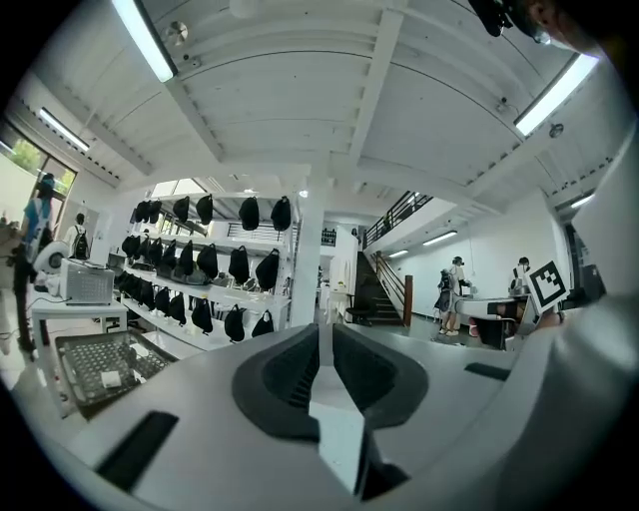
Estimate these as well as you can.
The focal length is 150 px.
- What depth does the camera see the point at 374,206 at?
- From the viewpoint of this photo, the point at 374,206 is 7.70 metres away.
- what depth is the point at 295,286 at
- The point at 295,286 appears at a camera distance of 1.45 metres.
- how far away is the point at 352,295 from the camera in this shot
- Measured from the camera, the point at 352,295 is 3.19 metres away.
- Which is closest to the camera between the point at 263,319 and the point at 401,172?
- Between the point at 401,172 and the point at 263,319, the nearer to the camera turns out to be the point at 263,319.
- Now find how far the point at 352,295 is from the point at 295,286.
- The distance separating the point at 295,286 and the point at 352,295 is roughly 2.07 metres.
- In this picture, how far from the camera is the point at 275,203?
- The picture puts the point at 275,203 at a depth of 1.23 metres.
- Give the depth of the point at 406,140 relative to the camera.
- The z-distance from the camera to the point at 406,140 is 1.37 metres.
